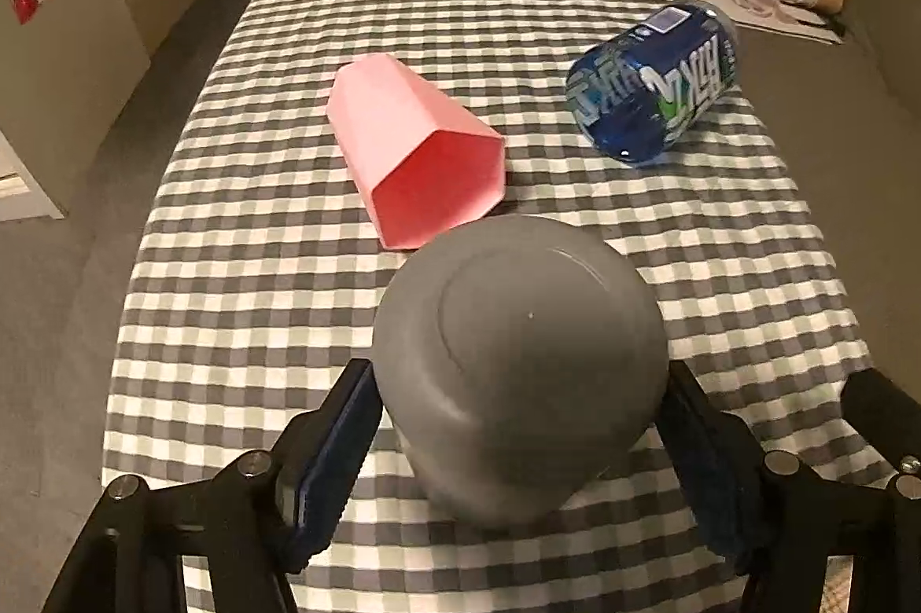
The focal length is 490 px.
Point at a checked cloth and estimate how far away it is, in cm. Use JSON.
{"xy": [260, 274], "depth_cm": 21.5}
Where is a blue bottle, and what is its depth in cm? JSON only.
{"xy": [636, 89], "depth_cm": 22.6}
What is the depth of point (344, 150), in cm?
21.7
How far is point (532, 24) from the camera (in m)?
0.35
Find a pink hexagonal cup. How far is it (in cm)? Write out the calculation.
Location: (426, 164)
Edge pixels: (349, 170), (473, 114)
Span in the image = sqrt((473 - 349)^2 + (170 - 114)^2) = 136 px
Actual span: about 5.8 cm
Distance = focal length * actual span / span in the image = 490 * 5.8 / 136 = 20.9 cm
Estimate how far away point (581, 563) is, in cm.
15.4
